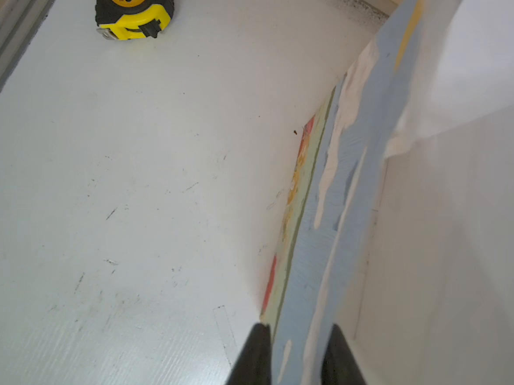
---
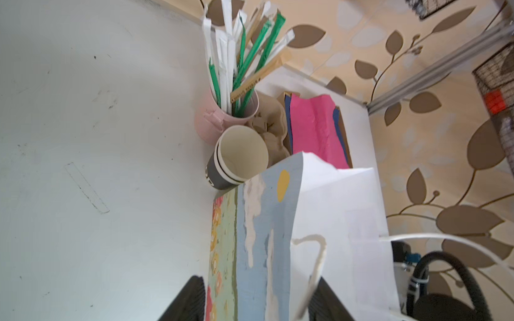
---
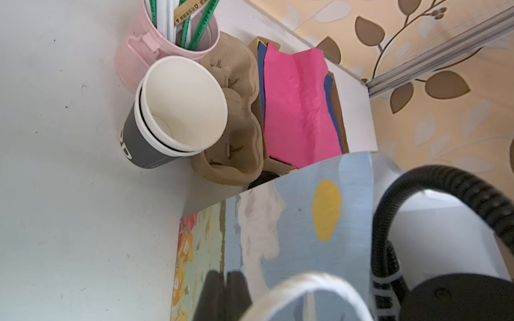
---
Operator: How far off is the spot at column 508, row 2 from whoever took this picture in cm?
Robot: 60.9 cm
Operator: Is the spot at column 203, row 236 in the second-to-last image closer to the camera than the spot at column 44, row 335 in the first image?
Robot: No
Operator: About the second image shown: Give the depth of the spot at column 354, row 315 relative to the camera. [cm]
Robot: 22.8 cm
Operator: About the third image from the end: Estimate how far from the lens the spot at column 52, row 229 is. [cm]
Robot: 32.4 cm
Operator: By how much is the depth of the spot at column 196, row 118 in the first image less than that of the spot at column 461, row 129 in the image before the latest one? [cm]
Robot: 27.3 cm
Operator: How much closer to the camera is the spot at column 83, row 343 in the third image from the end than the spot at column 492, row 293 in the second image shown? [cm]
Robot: 16.6 cm
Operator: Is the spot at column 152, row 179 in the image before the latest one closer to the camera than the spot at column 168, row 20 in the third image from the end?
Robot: No
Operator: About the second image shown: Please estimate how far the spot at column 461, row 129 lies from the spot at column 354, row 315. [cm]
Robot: 66.1 cm
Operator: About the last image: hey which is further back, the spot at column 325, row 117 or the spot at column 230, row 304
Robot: The spot at column 325, row 117
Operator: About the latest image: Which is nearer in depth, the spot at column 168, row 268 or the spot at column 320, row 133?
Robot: The spot at column 168, row 268
